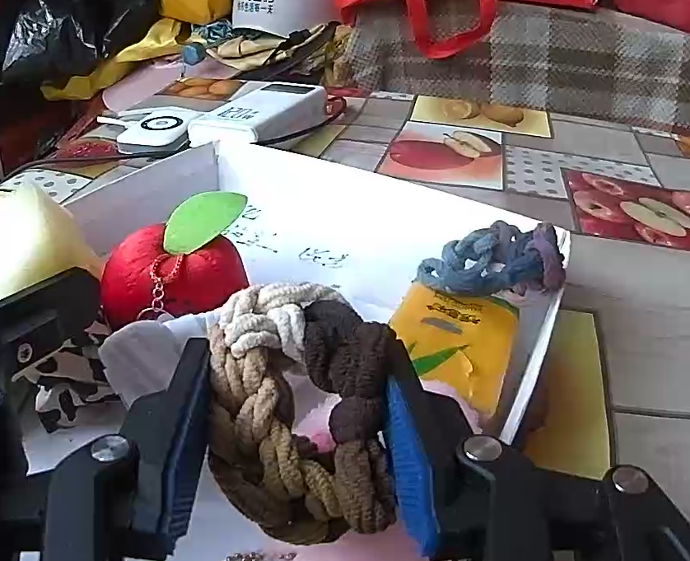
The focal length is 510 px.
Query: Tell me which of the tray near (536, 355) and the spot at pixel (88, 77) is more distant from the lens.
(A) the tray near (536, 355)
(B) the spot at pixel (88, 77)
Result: (B)
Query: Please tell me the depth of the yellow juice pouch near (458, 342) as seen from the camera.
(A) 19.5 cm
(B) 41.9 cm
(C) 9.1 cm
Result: (A)
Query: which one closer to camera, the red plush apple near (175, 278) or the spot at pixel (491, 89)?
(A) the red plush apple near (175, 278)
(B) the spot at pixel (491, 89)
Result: (A)
